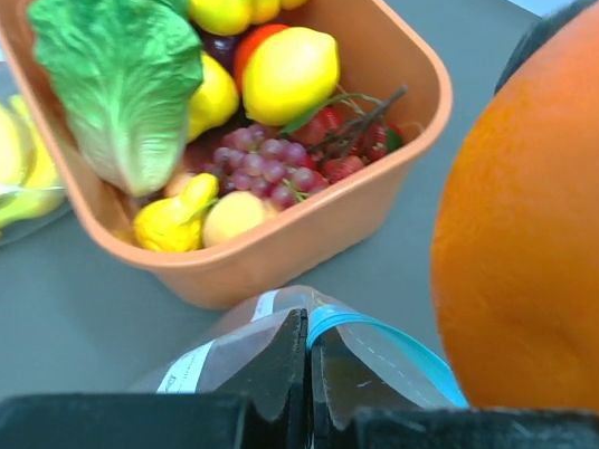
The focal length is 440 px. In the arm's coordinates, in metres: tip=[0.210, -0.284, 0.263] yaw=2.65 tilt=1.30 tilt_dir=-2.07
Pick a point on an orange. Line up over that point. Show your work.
Orange: pixel (580, 201)
Spot straight below the gripper: (311, 407)
Gap right in the picture ≈ 0.041 m
Gap up in the picture ≈ -0.010 m, after correcting for the viewing angle (in raw pixels, the point is above the landing spot)
Picture right, in the arm's axes = (cos(yaw), sin(yaw)) = (cos(2.65), sin(2.65)) = (-0.882, 0.472)
Picture up, in the arm's axes = (-sin(yaw), cos(yaw)) = (-0.472, -0.882)
Move = gap right × picture right + gap up × picture up = 0.041 × (-0.882, 0.472) + (-0.010) × (-0.472, -0.882) = (-0.031, 0.028) m
New position = tip + move = (0.210, -0.284) + (-0.031, 0.028) = (0.179, -0.256) m
Distance to move = √((-0.031)² + 0.028²) = 0.042 m
Already lined up (within 0.02 m)? 0.042 ≥ 0.02, so no
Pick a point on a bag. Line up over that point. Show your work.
Bag: pixel (3, 191)
Spot straight below the gripper: (311, 407)
Gap right in the picture ≈ -0.282 m
Gap up in the picture ≈ 0.180 m
Picture right, in the arm's axes = (cos(yaw), sin(yaw)) = (cos(2.65), sin(2.65)) = (-0.882, 0.472)
Picture up, in the arm's axes = (-sin(yaw), cos(yaw)) = (-0.472, -0.882)
Move = gap right × picture right + gap up × picture up = -0.282 × (-0.882, 0.472) + 0.180 × (-0.472, -0.882) = (0.164, -0.292) m
New position = tip + move = (0.210, -0.284) + (0.164, -0.292) = (0.374, -0.576) m
Distance to move = √(0.164² + (-0.292)²) = 0.335 m
Already lined up (within 0.02 m)? 0.335 ≥ 0.02, so no
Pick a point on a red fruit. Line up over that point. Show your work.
Red fruit: pixel (336, 169)
Spot straight below the gripper: (311, 407)
Gap right in the picture ≈ 0.023 m
Gap up in the picture ≈ 0.186 m
Picture right, in the arm's axes = (cos(yaw), sin(yaw)) = (cos(2.65), sin(2.65)) = (-0.882, 0.472)
Picture up, in the arm's axes = (-sin(yaw), cos(yaw)) = (-0.472, -0.882)
Move = gap right × picture right + gap up × picture up = 0.023 × (-0.882, 0.472) + 0.186 × (-0.472, -0.882) = (-0.108, -0.153) m
New position = tip + move = (0.210, -0.284) + (-0.108, -0.153) = (0.102, -0.437) m
Distance to move = √((-0.108)² + (-0.153)²) = 0.187 m
Already lined up (within 0.02 m)? 0.187 ≥ 0.02, so no
